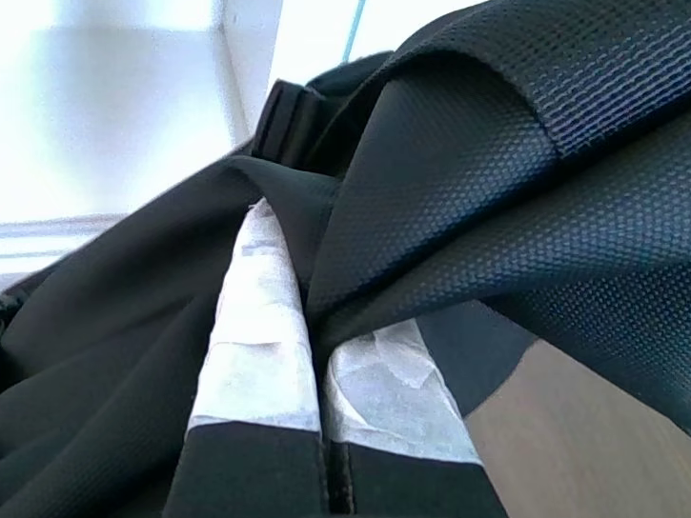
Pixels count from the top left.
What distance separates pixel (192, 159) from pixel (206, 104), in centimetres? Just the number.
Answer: 16.5
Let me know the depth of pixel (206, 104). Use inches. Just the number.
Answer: 47.0
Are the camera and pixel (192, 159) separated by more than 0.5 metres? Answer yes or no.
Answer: Yes.
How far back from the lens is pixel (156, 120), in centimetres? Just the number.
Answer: 113.4
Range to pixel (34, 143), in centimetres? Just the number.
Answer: 102.5
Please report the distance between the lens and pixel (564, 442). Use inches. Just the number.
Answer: 43.2
